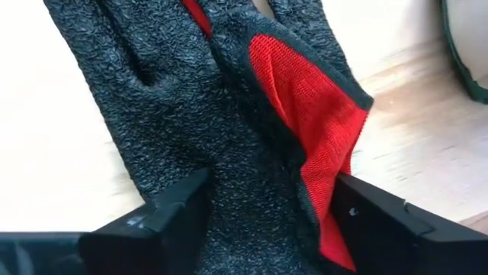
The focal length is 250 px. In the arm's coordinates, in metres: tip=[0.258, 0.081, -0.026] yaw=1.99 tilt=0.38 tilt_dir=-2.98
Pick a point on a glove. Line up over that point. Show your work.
Glove: at (187, 124)
Where the gripper would land: (268, 182)
Gap right in the image ≈ -0.035 m
Gap up in the image ≈ 0.025 m
Image right, in the arm's axes = (cos(yaw), sin(yaw)) = (cos(1.99), sin(1.99)) = (-0.407, 0.913)
Image up, in the arm's axes = (-sin(yaw), cos(yaw)) = (-0.913, -0.407)
Move = gap right × image right + gap up × image up = -0.035 × (-0.407, 0.913) + 0.025 × (-0.913, -0.407) = (-0.009, -0.042) m
Goal = tip + move = (0.258, 0.081) + (-0.009, -0.042) = (0.249, 0.039) m
Distance to move = √((-0.009)² + (-0.042)²) = 0.043 m
Lined up before moving (within 0.02 m)? 0.043 ≥ 0.02, so no
